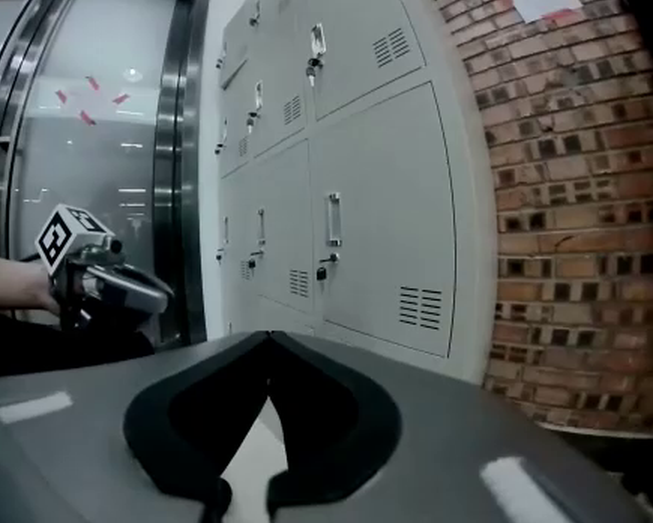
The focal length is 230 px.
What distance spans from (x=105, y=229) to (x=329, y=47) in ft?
1.961

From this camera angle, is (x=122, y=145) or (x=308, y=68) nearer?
(x=308, y=68)

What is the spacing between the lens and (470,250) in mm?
319

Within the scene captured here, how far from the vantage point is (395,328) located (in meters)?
0.411

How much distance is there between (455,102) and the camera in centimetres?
28.7

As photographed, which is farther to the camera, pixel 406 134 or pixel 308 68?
pixel 308 68

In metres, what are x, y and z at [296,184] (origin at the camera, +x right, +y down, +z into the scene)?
(-0.071, -0.192, 0.538)

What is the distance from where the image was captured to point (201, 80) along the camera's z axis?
0.723 metres

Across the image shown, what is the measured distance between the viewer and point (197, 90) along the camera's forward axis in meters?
0.728

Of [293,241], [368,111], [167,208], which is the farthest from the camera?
[167,208]

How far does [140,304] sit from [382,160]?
424mm

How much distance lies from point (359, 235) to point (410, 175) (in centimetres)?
14.3

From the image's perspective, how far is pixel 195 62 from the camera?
692 mm

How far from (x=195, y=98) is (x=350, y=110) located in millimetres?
807

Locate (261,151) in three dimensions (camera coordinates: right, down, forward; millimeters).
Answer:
(-189, -338, 622)

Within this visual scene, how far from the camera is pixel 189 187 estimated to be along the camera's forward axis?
0.784 metres

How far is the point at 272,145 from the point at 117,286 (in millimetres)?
554

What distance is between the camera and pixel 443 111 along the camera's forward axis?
11.85 inches

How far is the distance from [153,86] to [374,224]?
1.231m

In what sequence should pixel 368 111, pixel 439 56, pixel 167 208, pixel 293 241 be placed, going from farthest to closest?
pixel 167 208
pixel 293 241
pixel 368 111
pixel 439 56

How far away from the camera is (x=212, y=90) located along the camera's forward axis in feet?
2.501

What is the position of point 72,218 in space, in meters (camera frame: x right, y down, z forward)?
(-0.296, -0.041, 0.162)

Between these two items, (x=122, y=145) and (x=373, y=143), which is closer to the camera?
(x=373, y=143)
